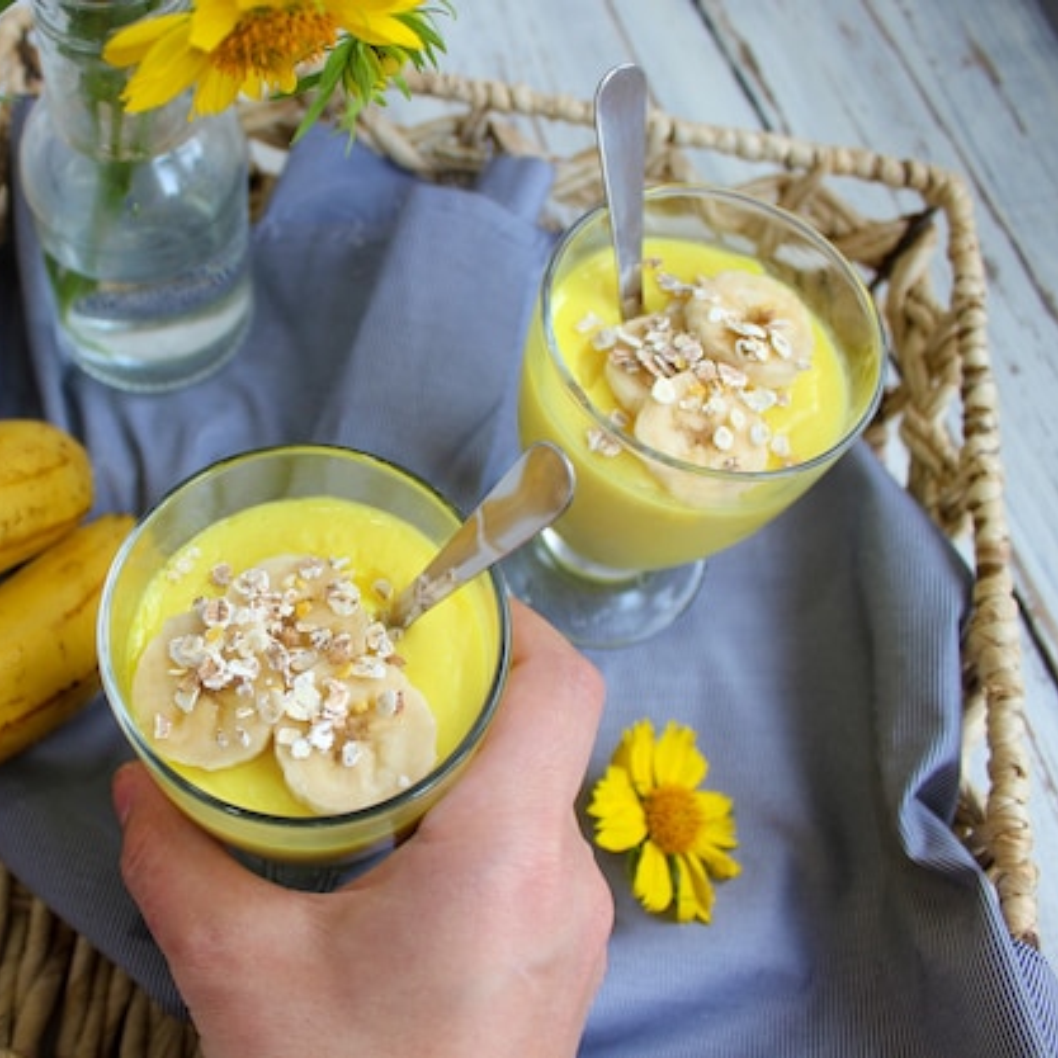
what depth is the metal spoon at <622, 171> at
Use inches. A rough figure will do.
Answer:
About 18in
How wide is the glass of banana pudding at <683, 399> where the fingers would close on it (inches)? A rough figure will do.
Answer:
About 3in
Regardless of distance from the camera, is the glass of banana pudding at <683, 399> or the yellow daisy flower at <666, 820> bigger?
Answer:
The glass of banana pudding
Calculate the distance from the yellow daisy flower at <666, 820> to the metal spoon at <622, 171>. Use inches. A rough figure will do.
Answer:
About 6in
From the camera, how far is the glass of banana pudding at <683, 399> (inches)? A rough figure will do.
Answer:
About 18in
